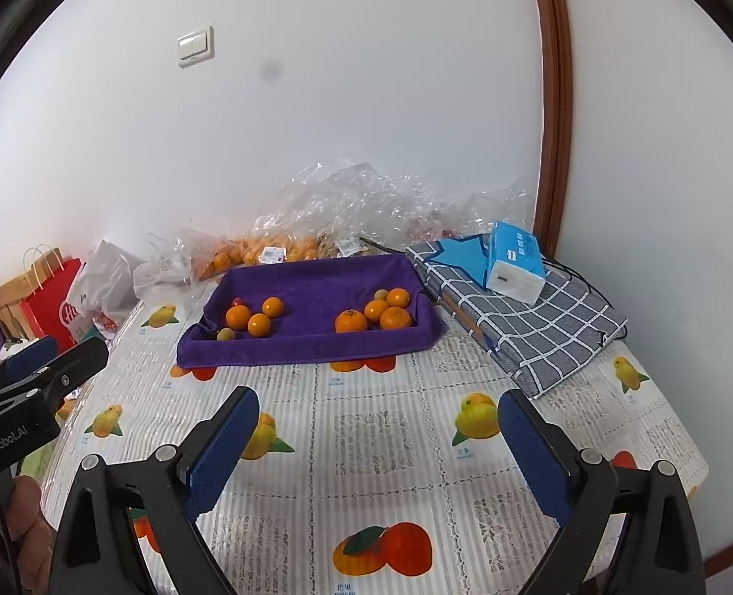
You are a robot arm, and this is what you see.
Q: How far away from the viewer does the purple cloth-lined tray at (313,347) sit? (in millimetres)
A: 372
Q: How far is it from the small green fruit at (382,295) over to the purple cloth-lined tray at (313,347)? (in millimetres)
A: 141
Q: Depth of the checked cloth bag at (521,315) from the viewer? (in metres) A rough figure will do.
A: 0.41
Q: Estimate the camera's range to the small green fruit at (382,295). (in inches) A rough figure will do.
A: 18
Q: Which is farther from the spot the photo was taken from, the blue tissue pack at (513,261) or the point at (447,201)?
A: point at (447,201)
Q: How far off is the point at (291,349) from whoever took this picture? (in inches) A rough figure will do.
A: 15
